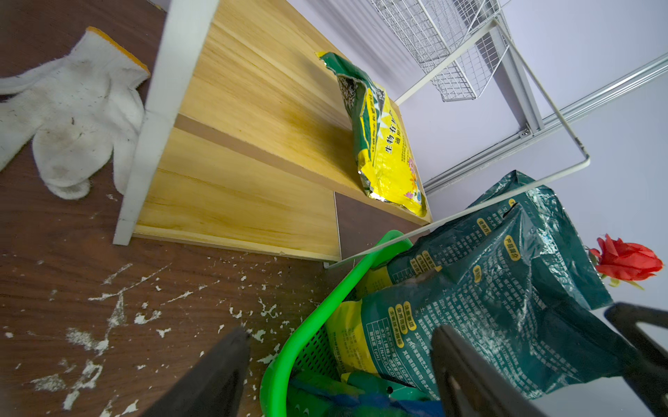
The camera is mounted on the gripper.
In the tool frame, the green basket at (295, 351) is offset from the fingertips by 4.0 cm to the left, 13.1 cm down and 8.0 cm forward.
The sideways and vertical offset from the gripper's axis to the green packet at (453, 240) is 15.2 cm to the right and 8.8 cm down.
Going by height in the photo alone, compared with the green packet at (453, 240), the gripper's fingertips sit lower.
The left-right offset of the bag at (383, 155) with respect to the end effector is 4.2 cm to the right.
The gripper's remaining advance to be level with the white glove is 19.7 cm.
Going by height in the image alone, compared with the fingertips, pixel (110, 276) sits higher.
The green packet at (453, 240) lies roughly 26.0 cm from the fingertips.
